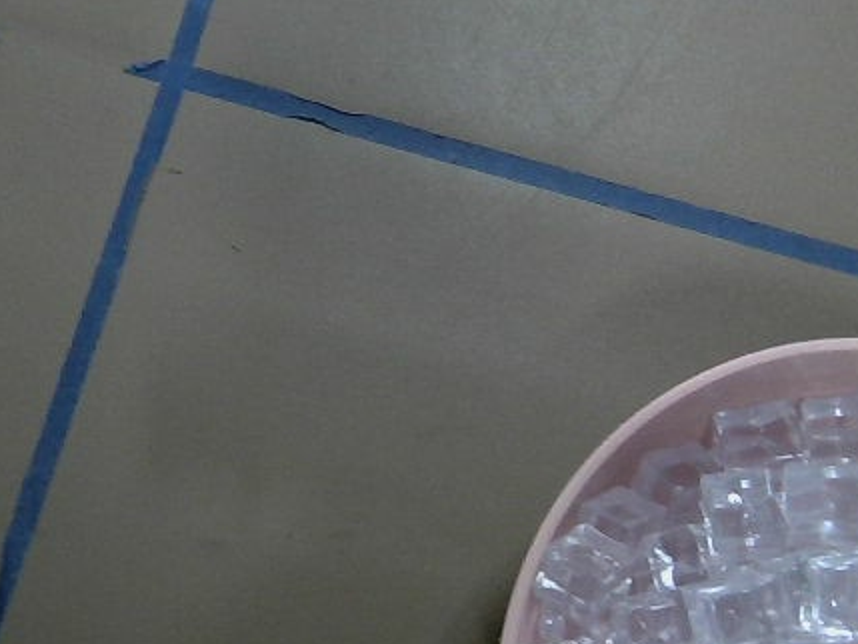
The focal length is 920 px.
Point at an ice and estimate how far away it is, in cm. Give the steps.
Location: (761, 435)
Edges: (715, 442), (798, 428)
Span in the image = √((798 - 715)² + (442 - 428)²) = 84 px
Actual span ≈ 2.6 cm
Distance from the camera = focal length · actual span / span in the image = 920 · 2.6 / 84 = 28.5 cm
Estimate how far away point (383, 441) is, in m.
0.351
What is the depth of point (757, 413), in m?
0.295
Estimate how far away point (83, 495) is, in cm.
34.7
